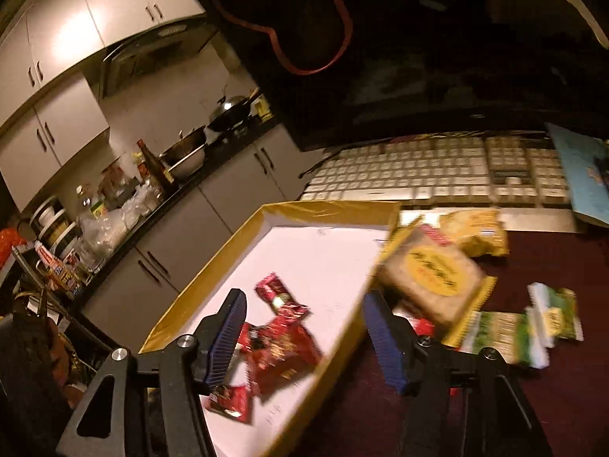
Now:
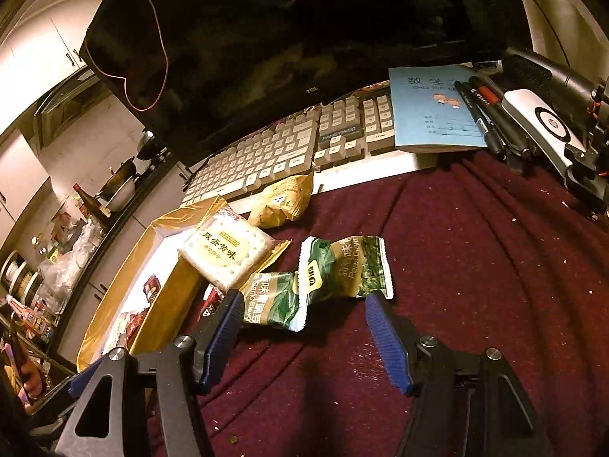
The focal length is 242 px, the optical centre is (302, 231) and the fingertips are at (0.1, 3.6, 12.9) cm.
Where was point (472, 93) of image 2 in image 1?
[607, 174]
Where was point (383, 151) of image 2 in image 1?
[550, 206]
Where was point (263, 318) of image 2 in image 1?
[514, 359]
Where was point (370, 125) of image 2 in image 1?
[541, 177]
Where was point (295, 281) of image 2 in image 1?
[532, 324]
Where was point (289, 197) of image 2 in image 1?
[498, 233]
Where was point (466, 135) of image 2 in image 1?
out of view
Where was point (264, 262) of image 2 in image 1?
[479, 298]
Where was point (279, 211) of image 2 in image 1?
[485, 244]
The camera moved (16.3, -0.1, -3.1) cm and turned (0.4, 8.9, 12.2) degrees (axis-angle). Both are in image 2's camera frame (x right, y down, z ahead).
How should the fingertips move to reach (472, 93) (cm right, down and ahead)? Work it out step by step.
Same point in image 1: (607, 174)
Lens distortion: too large to triangulate
Depth ≈ 18.1 cm
Right of the camera ≈ 18.3 cm
Down from the camera ≈ -14.9 cm
From the fingertips = (right, down, depth) - fingertips = (18.3, -14.9, 18.1) - (0.1, 3.6, 12.9) = (18.2, -18.5, 5.2) cm
Between the fingers? no
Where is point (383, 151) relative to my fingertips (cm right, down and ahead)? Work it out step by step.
Same point in image 1: (550, 206)
Lens distortion: too large to triangulate
Depth ≈ 23.6 cm
Right of the camera ≈ 8.5 cm
Down from the camera ≈ -8.4 cm
From the fingertips = (right, down, depth) - fingertips = (8.5, -8.4, 23.6) - (0.1, 3.6, 12.9) = (8.4, -12.0, 10.7) cm
Between the fingers? no
